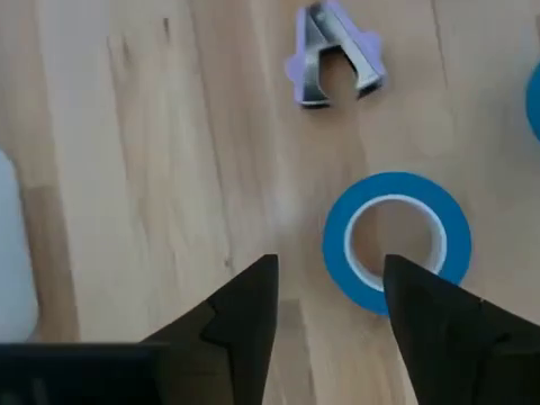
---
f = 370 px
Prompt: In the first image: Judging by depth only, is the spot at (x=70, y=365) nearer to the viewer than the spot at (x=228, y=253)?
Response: Yep

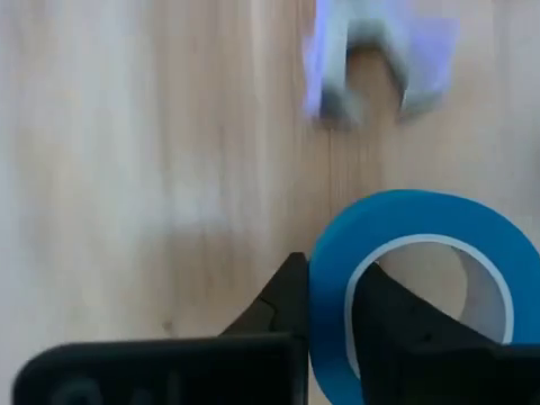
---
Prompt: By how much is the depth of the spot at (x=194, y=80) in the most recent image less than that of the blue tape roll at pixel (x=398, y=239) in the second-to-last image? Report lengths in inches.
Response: 1.6 in

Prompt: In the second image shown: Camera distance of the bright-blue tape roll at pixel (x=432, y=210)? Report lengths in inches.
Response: Approximately 3.2 in

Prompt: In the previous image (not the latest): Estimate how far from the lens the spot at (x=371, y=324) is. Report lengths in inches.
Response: Approximately 6.8 in

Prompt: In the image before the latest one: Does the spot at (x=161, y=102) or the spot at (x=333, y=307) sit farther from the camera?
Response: The spot at (x=161, y=102)

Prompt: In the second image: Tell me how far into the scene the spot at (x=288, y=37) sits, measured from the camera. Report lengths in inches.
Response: Approximately 5.0 in

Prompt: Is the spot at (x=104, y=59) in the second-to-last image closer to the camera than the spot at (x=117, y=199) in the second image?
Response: Nope

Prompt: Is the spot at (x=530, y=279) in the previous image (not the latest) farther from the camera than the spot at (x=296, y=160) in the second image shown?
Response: Yep

